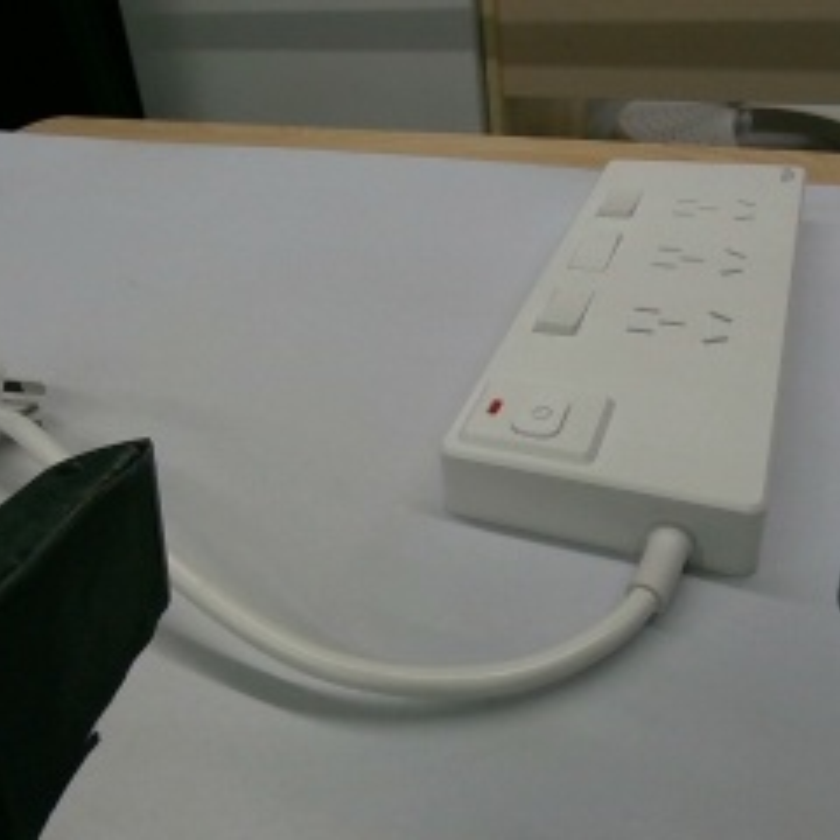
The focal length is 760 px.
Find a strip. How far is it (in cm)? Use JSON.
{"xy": [645, 330], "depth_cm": 24.4}
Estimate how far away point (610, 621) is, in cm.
18.2
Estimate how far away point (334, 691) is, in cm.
18.3
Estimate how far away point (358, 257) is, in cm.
36.2
